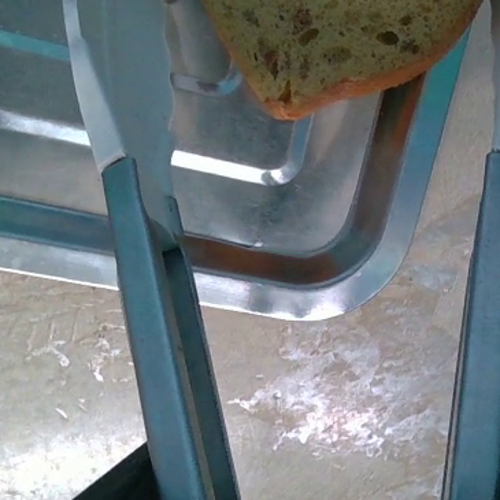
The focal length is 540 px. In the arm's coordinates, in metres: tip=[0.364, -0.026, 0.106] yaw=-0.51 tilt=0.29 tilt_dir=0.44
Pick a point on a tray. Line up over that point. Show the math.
Tray: at (300, 276)
Where the gripper would land: (291, 311)
Error right in the image ≈ 0.004 m
Error up in the image ≈ 0.011 m
Image right, in the arm's axes = (cos(yaw), sin(yaw)) = (cos(-0.51), sin(-0.51)) = (0.873, -0.488)
Image up, in the arm's axes = (-sin(yaw), cos(yaw)) = (0.488, 0.873)
Move = error right × image right + error up × image up = 0.004 × (0.873, -0.488) + 0.011 × (0.488, 0.873) = (0.009, 0.008) m
Target = tip + move = (0.364, -0.026) + (0.009, 0.008) = (0.373, -0.018) m
Distance to move = √(0.009² + 0.008²) = 0.012 m
Already lined up (within 0.02 m)? 0.012 < 0.02, so yes
